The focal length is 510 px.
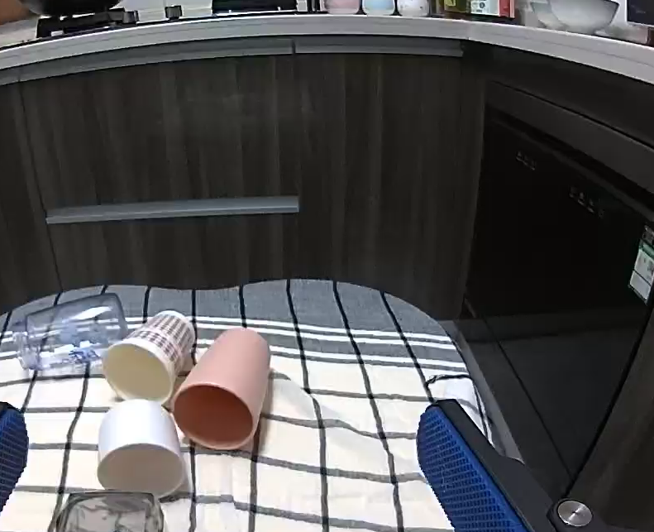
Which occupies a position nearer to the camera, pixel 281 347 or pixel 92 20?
pixel 281 347

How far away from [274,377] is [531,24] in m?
1.004

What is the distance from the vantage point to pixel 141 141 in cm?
101.9

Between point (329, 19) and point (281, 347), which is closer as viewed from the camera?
point (281, 347)

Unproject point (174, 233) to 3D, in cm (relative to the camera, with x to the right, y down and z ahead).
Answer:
(-34.6, -7.4, 112.6)

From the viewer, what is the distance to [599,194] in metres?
0.653

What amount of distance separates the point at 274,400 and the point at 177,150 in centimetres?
72.4

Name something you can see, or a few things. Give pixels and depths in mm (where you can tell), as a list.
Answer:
- cream patterned cup (149,358): 445 mm
- white cup (140,445): 341 mm
- pink cup (223,387)

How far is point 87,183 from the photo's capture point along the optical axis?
104.5 centimetres

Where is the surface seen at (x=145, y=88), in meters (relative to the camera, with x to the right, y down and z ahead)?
(-0.367, -0.375, 0.967)

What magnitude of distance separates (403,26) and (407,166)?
30.9 cm

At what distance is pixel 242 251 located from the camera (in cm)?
116.8

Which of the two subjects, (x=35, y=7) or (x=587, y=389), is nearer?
(x=587, y=389)

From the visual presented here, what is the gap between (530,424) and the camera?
2.913ft

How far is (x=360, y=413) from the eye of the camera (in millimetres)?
475

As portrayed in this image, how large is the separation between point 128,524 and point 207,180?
908 millimetres

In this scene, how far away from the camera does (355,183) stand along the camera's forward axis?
1.123 metres

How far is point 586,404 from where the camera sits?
2.284 ft
